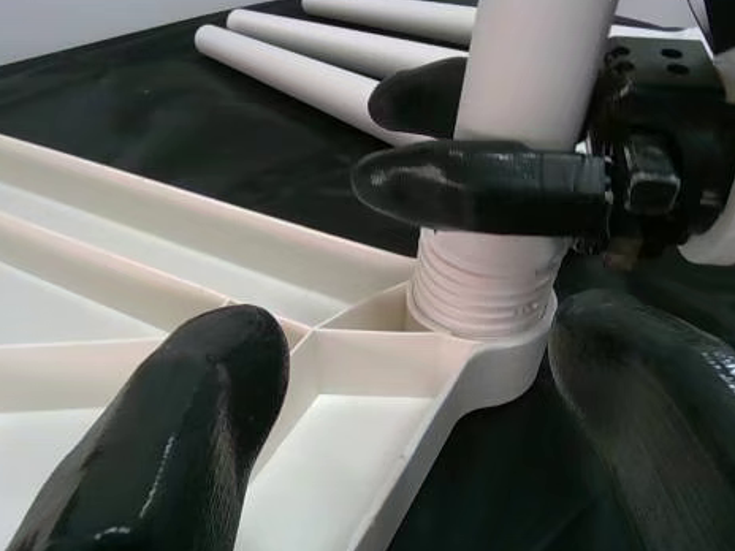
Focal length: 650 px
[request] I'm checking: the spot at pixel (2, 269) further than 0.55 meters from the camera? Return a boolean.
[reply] false
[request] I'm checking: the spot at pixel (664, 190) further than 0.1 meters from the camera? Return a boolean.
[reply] true
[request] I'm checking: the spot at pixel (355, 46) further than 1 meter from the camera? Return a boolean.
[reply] false
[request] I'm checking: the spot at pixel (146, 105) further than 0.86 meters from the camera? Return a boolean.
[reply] false
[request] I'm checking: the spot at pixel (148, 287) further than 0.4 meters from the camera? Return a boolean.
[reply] false
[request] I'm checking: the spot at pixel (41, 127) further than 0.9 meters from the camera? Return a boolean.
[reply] false
